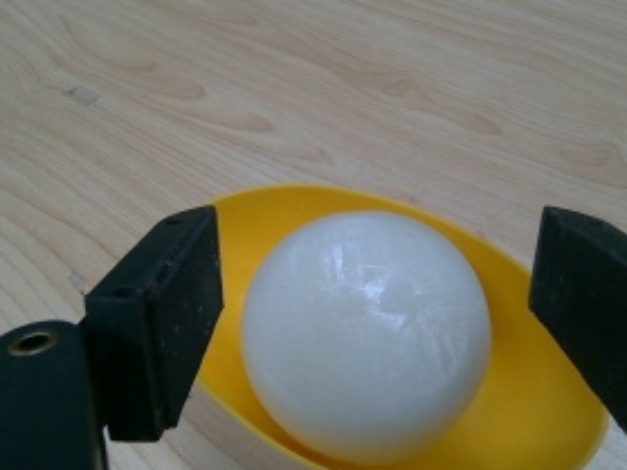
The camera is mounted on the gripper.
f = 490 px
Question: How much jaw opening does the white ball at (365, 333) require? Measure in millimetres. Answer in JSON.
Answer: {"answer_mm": 61}

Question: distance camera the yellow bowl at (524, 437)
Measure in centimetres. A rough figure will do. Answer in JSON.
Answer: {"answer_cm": 12}

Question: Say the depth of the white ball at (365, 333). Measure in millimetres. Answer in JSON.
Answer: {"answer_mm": 117}

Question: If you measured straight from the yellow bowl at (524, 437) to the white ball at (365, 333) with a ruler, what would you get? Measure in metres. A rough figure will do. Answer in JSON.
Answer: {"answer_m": 0.05}

